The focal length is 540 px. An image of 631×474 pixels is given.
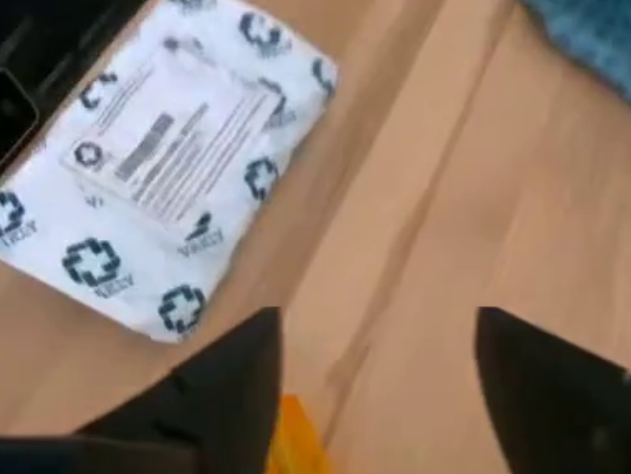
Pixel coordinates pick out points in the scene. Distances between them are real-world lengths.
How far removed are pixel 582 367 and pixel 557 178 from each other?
0.286 meters

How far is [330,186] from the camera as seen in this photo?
1.056 ft

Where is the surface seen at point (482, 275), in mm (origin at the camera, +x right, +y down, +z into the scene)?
(95, 22, 301)

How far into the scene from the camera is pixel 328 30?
0.373 meters

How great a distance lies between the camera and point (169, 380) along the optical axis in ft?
0.240

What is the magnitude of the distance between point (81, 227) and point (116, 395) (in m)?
0.087

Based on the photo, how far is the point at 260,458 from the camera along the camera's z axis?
0.086 metres

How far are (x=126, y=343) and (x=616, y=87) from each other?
1.159ft

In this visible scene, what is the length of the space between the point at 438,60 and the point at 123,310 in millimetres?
261

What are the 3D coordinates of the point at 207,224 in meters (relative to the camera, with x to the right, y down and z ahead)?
(-0.053, -0.006, 0.266)

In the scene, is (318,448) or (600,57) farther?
(600,57)

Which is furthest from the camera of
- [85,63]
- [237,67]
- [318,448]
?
[85,63]

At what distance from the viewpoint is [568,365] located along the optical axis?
7.4cm

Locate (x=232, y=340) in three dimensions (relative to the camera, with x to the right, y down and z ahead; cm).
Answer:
(-1.3, 1.7, 8.7)

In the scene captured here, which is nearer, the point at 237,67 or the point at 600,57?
the point at 237,67

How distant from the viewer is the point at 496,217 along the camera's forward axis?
31.7cm

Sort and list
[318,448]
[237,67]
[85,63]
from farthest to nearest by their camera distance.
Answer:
[85,63], [237,67], [318,448]

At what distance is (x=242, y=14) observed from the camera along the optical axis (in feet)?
1.019

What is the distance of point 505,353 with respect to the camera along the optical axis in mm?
86

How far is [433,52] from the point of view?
367 mm

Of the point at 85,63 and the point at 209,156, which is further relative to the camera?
the point at 85,63

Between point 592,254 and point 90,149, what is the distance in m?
0.283

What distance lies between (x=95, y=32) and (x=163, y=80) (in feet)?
0.387
